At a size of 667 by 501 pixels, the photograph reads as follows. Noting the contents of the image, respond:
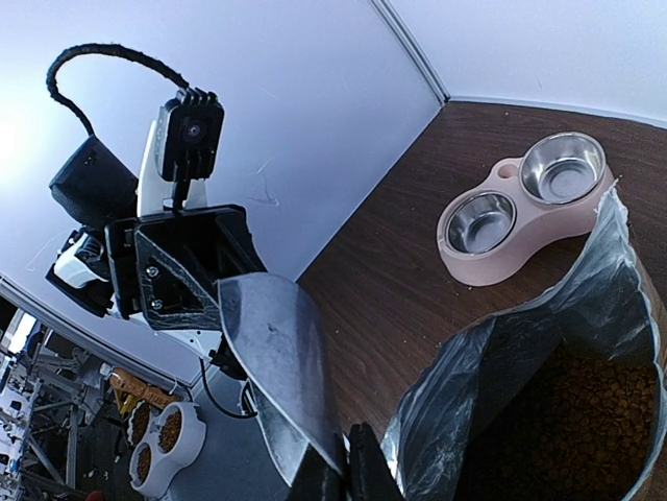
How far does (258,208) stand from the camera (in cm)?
74.4

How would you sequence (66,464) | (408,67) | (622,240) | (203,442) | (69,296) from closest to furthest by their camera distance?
(622,240) < (69,296) < (203,442) < (408,67) < (66,464)

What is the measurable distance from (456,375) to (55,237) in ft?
2.42

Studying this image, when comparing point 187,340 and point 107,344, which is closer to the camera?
point 187,340

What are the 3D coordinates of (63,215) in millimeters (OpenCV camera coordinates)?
(-537, -63, 544)

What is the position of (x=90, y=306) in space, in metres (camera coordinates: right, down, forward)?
(-0.382, 0.090, 0.448)

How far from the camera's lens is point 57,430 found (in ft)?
8.93

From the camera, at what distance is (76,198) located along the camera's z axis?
0.21 m

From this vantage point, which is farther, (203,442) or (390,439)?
(203,442)

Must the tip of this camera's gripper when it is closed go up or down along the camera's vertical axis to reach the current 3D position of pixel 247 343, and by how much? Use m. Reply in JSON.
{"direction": "up", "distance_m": 0.026}

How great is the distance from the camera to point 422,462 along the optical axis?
0.14m

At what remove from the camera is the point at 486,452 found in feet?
0.84

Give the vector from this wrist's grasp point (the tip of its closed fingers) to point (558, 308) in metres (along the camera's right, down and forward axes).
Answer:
(0.101, -0.026, 0.050)

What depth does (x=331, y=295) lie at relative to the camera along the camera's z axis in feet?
2.25

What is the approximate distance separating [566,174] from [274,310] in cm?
52.5

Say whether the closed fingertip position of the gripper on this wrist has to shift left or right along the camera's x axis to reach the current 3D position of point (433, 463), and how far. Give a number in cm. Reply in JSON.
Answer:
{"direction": "right", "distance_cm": 4.3}

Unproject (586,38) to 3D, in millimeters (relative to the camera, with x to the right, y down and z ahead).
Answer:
(415, -351, 418)

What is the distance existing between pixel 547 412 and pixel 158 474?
2.597 ft

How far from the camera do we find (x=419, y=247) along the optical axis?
615mm

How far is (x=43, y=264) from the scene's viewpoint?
54.6cm

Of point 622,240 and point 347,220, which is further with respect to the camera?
point 347,220

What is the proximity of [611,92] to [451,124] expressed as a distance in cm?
37.7

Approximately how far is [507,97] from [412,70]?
255 mm

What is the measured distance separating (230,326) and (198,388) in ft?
2.63

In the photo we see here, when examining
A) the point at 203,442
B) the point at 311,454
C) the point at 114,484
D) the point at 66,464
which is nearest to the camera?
the point at 311,454

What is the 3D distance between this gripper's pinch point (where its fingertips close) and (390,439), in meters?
0.05

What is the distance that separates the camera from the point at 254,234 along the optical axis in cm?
75.7
